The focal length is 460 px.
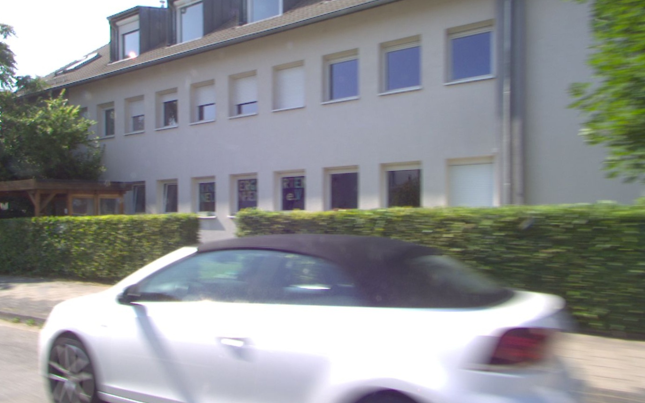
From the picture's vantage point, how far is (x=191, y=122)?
15.4 meters

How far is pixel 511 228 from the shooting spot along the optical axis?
6095mm

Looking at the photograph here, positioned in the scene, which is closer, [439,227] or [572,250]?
[572,250]

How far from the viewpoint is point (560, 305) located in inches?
233

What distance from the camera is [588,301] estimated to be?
576 centimetres

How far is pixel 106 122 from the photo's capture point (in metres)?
17.7

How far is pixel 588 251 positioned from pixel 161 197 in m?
13.7

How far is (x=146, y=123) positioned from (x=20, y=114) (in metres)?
5.50

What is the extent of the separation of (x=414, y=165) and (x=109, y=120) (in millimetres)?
12599

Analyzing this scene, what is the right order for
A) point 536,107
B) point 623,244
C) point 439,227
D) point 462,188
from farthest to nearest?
1. point 462,188
2. point 536,107
3. point 439,227
4. point 623,244

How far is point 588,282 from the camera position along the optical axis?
5.75 meters

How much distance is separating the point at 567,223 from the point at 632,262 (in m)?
0.75

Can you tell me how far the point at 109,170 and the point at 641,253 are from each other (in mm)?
16465

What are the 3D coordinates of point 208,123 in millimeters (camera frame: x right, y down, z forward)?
(-3741, -2439, 14898)

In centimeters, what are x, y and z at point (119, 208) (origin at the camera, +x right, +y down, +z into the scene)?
(-772, 25, 1680)

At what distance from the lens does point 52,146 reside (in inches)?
571

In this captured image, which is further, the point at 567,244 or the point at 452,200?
the point at 452,200

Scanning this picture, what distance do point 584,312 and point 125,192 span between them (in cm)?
1338

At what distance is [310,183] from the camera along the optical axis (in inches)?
518

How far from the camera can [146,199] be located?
16074 mm

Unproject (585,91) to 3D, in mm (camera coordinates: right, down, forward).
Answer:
(3816, -1532, 7291)

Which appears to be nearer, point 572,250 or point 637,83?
point 572,250

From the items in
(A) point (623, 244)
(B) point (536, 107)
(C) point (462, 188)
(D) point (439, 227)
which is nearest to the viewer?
(A) point (623, 244)
